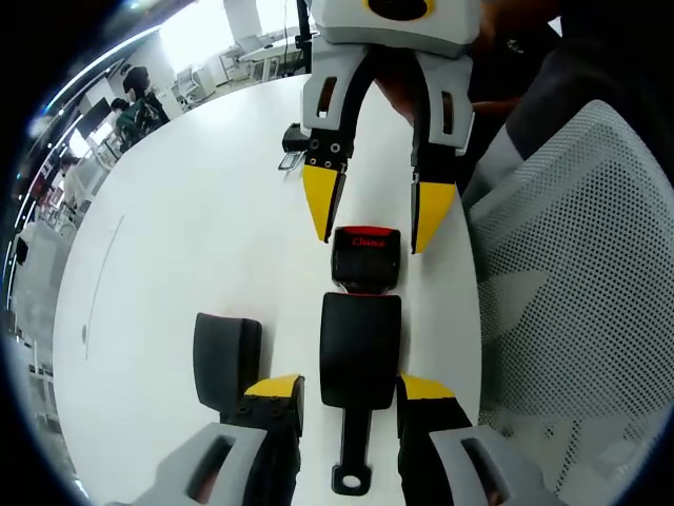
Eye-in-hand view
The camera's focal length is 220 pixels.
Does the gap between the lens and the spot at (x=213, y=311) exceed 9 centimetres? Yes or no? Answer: Yes
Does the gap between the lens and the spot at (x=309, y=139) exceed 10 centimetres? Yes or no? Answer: Yes
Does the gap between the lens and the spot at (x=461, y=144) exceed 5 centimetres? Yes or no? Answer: Yes
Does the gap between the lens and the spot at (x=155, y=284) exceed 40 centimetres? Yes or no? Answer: No
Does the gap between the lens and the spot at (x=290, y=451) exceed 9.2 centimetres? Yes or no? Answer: No
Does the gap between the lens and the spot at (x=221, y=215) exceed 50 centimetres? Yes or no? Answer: No
